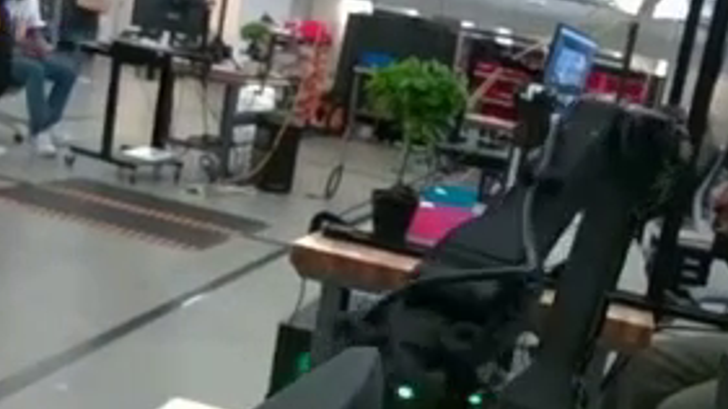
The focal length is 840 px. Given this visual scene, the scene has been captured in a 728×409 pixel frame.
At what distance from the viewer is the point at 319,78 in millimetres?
5455

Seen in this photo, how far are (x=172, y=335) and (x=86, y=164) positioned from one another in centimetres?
287.1

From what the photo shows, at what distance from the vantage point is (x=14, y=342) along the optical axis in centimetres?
319.7

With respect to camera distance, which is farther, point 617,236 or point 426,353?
point 617,236

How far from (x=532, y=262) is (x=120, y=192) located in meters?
5.338

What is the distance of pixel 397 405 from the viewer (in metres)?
0.429

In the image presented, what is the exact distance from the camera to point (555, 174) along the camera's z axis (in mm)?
557

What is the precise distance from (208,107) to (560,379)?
5.246 m

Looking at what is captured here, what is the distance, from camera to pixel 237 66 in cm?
554.0

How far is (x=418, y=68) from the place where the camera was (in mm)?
2011

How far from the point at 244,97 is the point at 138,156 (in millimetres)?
817

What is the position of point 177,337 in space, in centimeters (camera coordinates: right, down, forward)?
(-72.8, 53.5, 346.3)

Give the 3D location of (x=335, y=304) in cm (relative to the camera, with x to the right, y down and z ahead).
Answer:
(-5.7, 22.2, 188.3)

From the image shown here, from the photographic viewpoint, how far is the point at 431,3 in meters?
5.238

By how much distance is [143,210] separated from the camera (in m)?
5.395

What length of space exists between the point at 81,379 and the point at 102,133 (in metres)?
3.172

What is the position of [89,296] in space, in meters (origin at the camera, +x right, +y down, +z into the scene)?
(-1.153, 0.398, 3.771)

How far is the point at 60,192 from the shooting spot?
5458mm

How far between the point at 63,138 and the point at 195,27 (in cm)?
119.4
